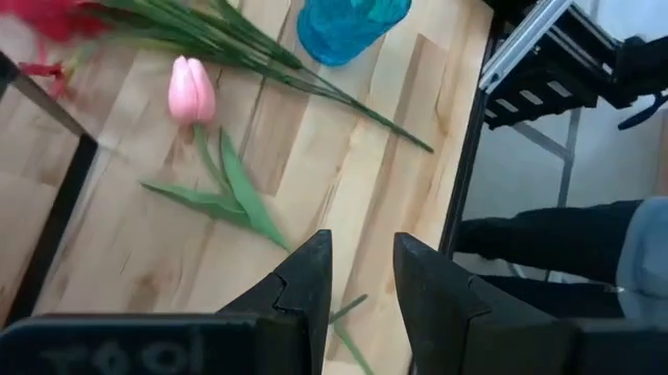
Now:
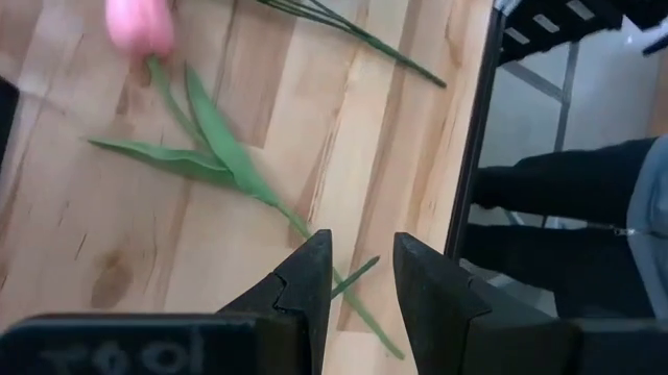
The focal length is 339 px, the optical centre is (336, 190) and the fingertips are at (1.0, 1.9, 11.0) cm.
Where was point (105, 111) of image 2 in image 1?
[157, 161]
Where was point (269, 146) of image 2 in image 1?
[280, 195]
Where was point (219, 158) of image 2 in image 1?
[239, 203]
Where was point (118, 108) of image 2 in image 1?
[166, 159]
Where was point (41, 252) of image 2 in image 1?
[94, 270]
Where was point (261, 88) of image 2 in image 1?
[278, 147]
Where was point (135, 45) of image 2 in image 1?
[186, 116]
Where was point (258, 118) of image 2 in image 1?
[273, 171]
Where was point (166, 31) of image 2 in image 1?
[210, 106]
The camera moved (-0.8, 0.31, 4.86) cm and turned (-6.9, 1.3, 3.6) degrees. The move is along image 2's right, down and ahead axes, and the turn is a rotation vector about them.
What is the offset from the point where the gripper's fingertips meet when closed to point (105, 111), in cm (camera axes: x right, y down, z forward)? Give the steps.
In image 1: (157, 161)
Lens distortion: small
With the camera's turn undone = (157, 161) rotated by (6.9, -1.3, -3.6) degrees = (141, 131)
Parallax in x = 141 - 105 = 36 px
Pixels from centre = 141 - 336 = -195 px
Depth = (focal length * move right - pixels from centre * move ahead) / parallax = (339 * (-0.8) - (-195) * 4.86) / 36 = (-271.2 - (-947.7)) / 36 = 676.5 / 36 = 18.8 cm
Right of the camera = (x - centre x) * depth / focal length = (105 - 336) * 18.8 / 339 = -12.8 cm
Down from the camera = (y - centre y) * depth / focal length = (111 - 190) * 18.8 / 339 = -4.4 cm
Offset = (right, down, depth) - fingertips = (-12.8, -4.4, 18.8) - (1.0, 1.9, 11.0) = (-13.8, -6.3, 7.8) cm
Would the fingertips close on that exact spot? no
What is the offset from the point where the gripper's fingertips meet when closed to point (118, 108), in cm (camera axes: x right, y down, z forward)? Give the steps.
In image 1: (166, 159)
Lens distortion: small
With the camera's turn undone = (166, 159) rotated by (6.9, -1.3, -3.6) degrees = (150, 128)
Parallax in x = 150 - 118 = 32 px
Pixels from centre = 150 - 336 = -186 px
Depth = (focal length * move right - pixels from centre * move ahead) / parallax = (339 * (-0.8) - (-186) * 4.86) / 32 = (-271.2 - (-903.96)) / 32 = 632.76 / 32 = 19.8 cm
Right of the camera: about -12.9 cm
Down from the camera: about -4.8 cm
Offset = (right, down, depth) - fingertips = (-12.9, -4.8, 19.8) - (1.0, 1.9, 11.0) = (-13.9, -6.7, 8.8) cm
Would the fingertips close on that exact spot? no
